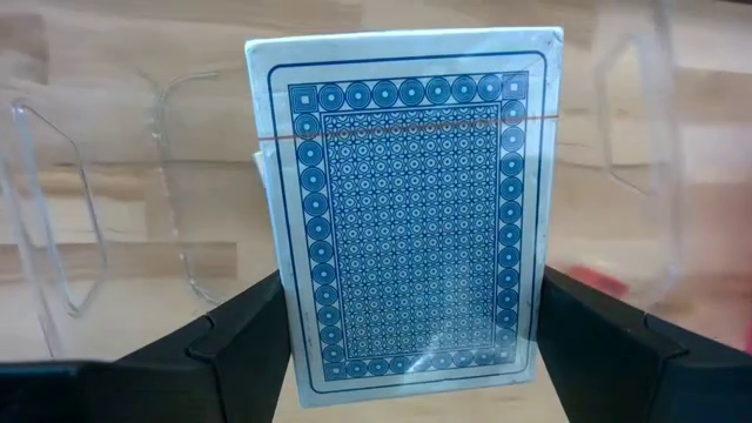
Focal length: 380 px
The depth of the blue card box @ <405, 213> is 8 centimeters.
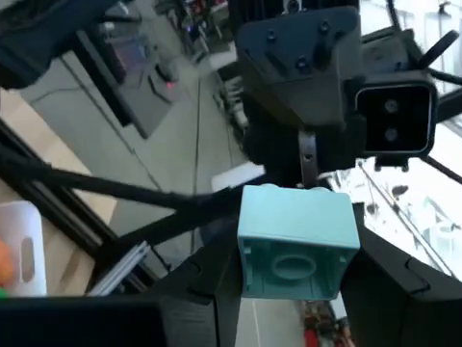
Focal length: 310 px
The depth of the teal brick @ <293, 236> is 8 centimeters.
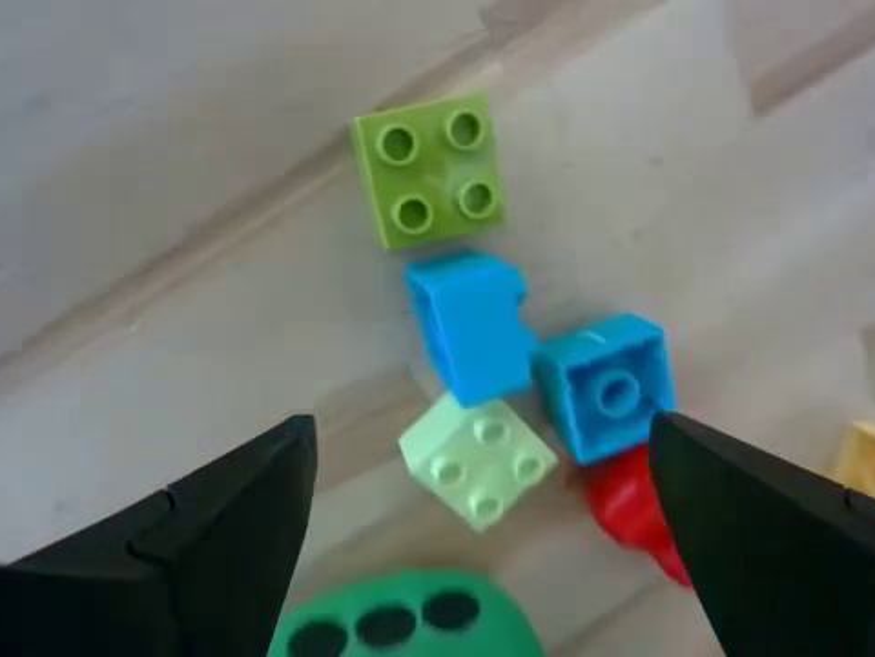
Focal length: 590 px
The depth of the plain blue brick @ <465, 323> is 14 centimeters.
